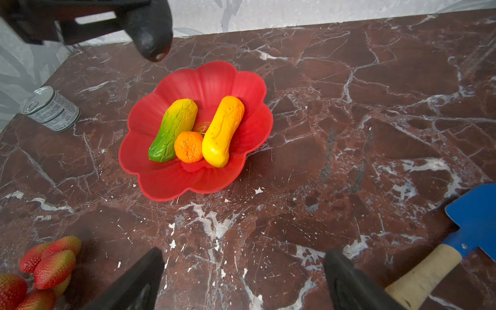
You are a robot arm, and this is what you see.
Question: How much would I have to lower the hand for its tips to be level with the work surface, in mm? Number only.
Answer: 149

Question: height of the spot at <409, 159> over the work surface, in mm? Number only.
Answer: 0

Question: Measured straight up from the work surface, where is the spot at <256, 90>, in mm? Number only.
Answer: 40

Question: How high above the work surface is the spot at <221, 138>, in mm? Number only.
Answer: 45

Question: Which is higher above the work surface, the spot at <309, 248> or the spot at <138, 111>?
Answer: spot at <138, 111>

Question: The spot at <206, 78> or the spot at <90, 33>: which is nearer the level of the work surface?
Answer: spot at <206, 78>

